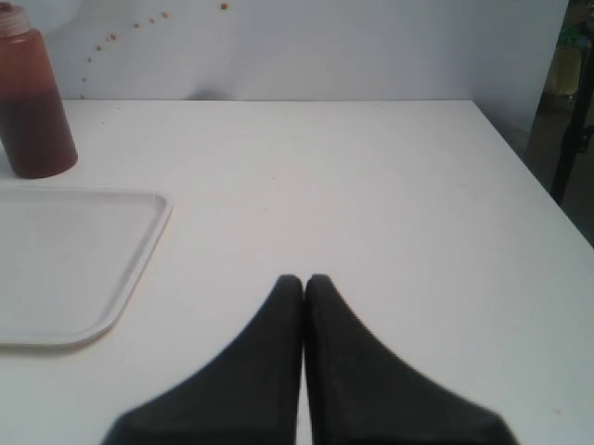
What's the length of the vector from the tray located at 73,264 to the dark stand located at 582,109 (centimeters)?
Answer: 83.1
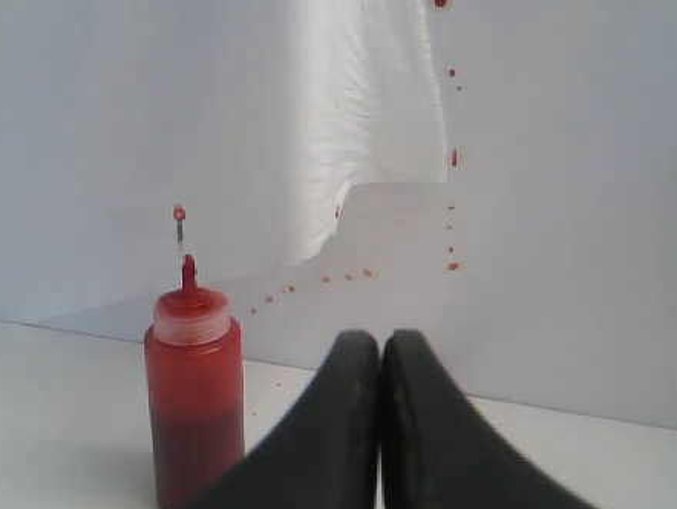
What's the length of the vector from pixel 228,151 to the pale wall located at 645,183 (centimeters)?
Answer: 36.1
